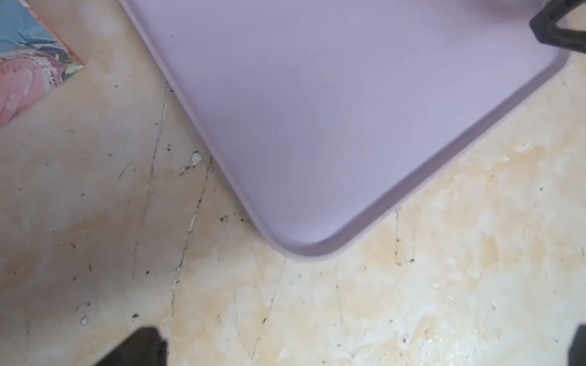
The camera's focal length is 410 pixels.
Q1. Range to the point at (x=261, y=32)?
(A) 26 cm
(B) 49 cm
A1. A

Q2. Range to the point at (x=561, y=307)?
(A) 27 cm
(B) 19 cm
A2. A

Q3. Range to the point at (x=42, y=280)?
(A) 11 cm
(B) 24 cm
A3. B

